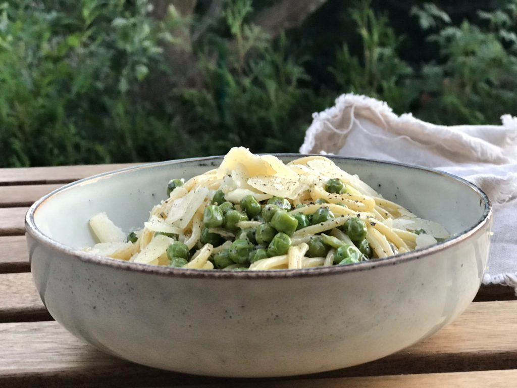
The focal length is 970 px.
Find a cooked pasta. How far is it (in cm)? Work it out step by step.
Position in the image: (266, 220)
Endpoints: (91, 225), (440, 225)
Apparent span = 440 − 91 = 349 px
True span ≈ 16.8 cm
Depth = focal length × true span ÷ apparent span = 970 × 16.8 ÷ 349 = 46.7 cm
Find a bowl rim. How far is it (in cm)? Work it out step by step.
Position in the image: (263, 273)
Endpoints: (28, 233), (488, 222)
Apparent span = √((488 − 28)² + (233 − 222)²) = 460 px
True span ≈ 18.1 cm
Depth = focal length × true span ÷ apparent span = 970 × 18.1 ÷ 460 = 38.2 cm
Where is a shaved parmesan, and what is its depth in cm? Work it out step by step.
Position in the image: (276, 186)
Endpoints: (248, 181), (299, 190)
Apparent span = √((299 − 248)² + (190 − 181)²) = 52 px
True span ≈ 2.6 cm
Depth = focal length × true span ÷ apparent span = 970 × 2.6 ÷ 52 = 48.5 cm
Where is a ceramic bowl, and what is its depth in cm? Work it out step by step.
Position in the image: (254, 299)
Endpoints: (37, 281), (481, 274)
Apparent span = √((481 − 37)² + (281 − 274)²) = 444 px
True span ≈ 17.7 cm
Depth = focal length × true span ÷ apparent span = 970 × 17.7 ÷ 444 = 38.7 cm
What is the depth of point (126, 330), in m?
0.39
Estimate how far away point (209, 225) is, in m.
0.45
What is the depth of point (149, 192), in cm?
55.3
